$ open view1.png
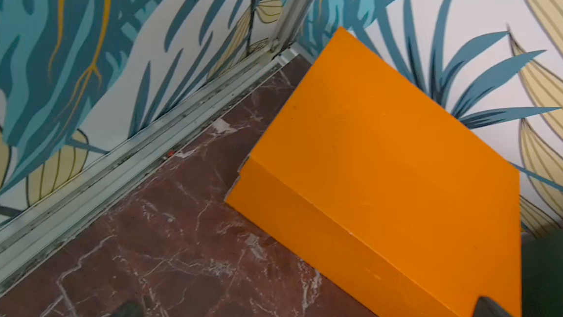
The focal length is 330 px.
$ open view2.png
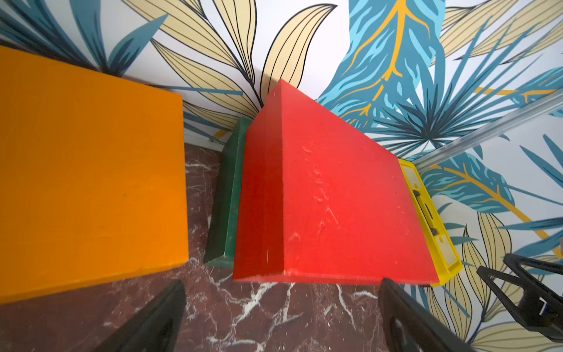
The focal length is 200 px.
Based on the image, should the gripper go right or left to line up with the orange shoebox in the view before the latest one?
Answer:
Right.
